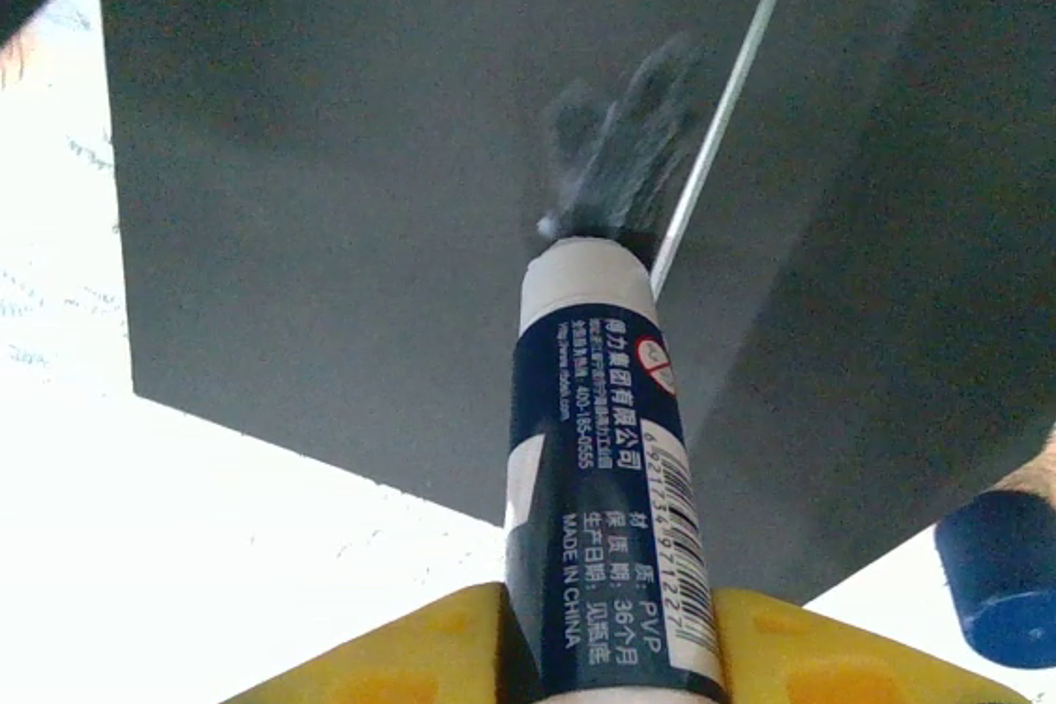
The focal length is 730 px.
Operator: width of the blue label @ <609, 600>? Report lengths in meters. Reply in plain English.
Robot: The blue label @ <609, 600> has a width of 0.022 m.
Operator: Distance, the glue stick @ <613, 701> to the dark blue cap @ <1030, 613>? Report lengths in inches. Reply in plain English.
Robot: The real-world distance between the glue stick @ <613, 701> and the dark blue cap @ <1030, 613> is approximately 4.0 in.
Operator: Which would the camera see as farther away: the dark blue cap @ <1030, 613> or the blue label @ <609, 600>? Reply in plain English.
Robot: Of the dark blue cap @ <1030, 613> and the blue label @ <609, 600>, the one with the larger depth is the dark blue cap.
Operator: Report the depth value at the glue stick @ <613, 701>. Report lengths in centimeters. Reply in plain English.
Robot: Measured from the camera, the glue stick @ <613, 701> is 6.8 cm away.
